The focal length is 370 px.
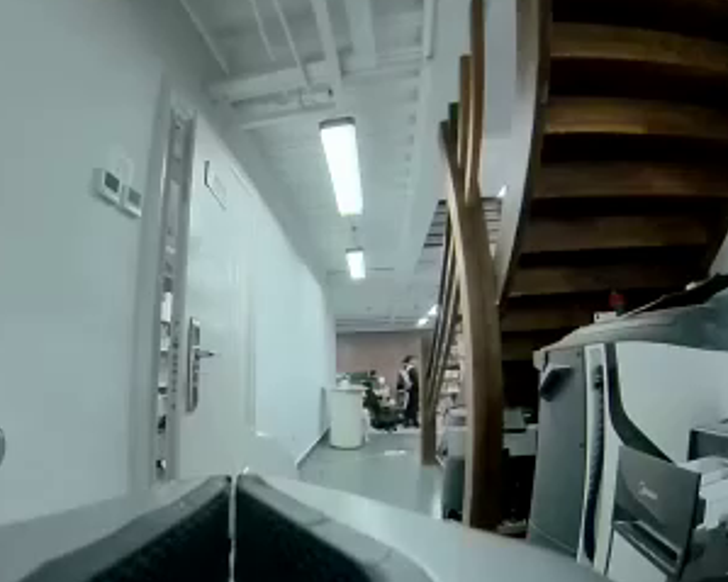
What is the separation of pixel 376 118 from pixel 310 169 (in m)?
0.726

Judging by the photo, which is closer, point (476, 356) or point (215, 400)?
point (215, 400)

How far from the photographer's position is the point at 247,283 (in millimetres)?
1969

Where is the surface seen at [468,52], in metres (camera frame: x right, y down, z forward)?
(0.549, -1.096, 1.629)

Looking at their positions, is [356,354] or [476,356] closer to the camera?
[476,356]

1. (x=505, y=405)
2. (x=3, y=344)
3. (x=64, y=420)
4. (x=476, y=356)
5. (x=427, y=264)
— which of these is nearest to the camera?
(x=3, y=344)

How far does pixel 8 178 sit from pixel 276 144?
212.7 cm

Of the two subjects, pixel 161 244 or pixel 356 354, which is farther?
pixel 356 354

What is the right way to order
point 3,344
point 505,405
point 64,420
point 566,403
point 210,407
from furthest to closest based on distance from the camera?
point 505,405, point 210,407, point 566,403, point 64,420, point 3,344

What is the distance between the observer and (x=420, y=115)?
220.4 centimetres

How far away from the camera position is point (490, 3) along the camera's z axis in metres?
1.342

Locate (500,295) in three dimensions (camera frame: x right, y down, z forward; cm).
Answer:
(68.6, 2.3, 191.3)

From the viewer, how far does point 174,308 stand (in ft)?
3.748

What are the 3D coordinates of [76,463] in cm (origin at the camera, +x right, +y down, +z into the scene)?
(-69.8, 45.8, 68.2)

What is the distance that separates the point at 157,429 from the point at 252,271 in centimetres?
124.2

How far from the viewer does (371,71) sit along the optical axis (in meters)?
1.661

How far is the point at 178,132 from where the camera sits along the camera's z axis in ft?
4.208

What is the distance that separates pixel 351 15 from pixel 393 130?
1214 mm

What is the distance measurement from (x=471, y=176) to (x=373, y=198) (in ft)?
5.124

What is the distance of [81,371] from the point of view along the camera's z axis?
29.01 inches

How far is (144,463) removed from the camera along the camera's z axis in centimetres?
95.0

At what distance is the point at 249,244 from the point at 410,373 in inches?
127.73

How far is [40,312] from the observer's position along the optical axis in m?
0.616
